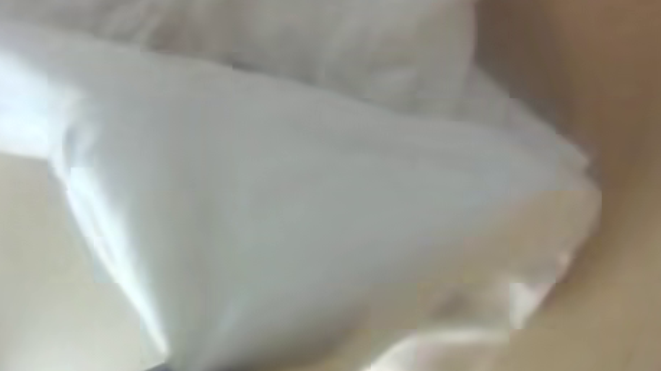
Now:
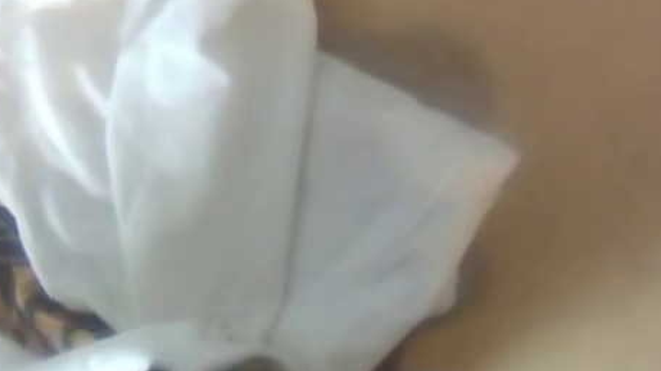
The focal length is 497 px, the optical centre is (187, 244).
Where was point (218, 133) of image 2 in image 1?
[407, 99]
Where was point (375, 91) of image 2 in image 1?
[505, 100]
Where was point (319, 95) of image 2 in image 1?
[470, 94]
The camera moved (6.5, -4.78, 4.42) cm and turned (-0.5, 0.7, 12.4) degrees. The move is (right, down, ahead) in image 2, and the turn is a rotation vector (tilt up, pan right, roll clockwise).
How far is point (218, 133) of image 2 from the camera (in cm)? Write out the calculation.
In image 1: (407, 99)
Lens distortion: too large to triangulate
Estimated depth ≈ 14.3 cm
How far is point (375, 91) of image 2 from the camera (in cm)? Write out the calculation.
In image 1: (505, 100)
Lens distortion: too large to triangulate
Estimated depth ≈ 13.8 cm
